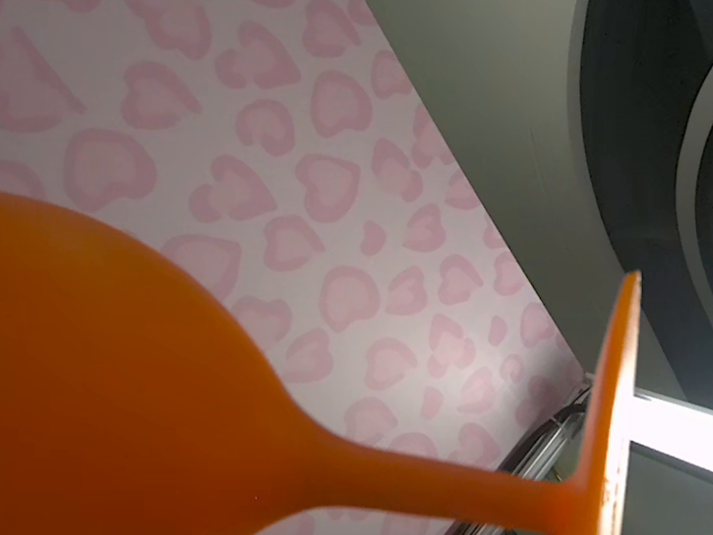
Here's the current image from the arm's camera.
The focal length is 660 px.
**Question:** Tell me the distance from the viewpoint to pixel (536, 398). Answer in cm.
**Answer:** 89.0

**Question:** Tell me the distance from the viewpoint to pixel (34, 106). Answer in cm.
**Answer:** 66.8

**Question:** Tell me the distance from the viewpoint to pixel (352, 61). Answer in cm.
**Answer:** 77.7

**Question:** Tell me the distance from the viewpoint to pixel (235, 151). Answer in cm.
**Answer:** 73.4

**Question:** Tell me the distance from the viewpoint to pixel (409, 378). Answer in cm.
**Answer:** 82.1

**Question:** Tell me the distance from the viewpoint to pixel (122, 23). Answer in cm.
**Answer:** 68.8

